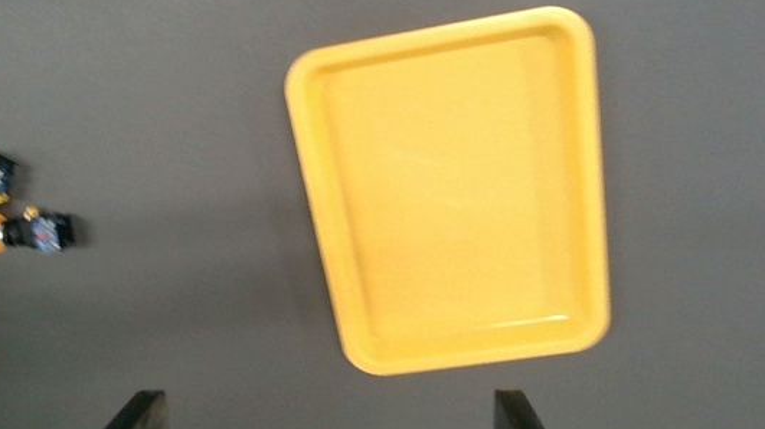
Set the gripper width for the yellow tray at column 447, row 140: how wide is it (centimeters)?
26.7 cm.

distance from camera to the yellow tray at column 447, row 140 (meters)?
0.528 m.

